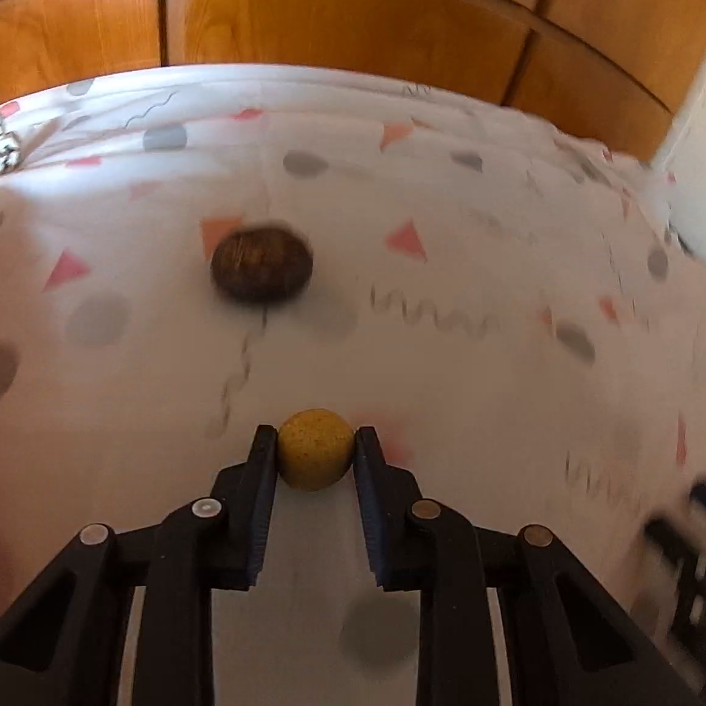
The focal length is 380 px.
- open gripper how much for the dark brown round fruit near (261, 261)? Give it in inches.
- My estimate is 1.7 in.
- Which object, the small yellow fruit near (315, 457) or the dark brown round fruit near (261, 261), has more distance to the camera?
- The dark brown round fruit.
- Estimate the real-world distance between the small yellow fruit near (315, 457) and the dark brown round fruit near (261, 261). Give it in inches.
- I'd say 3.3 in.
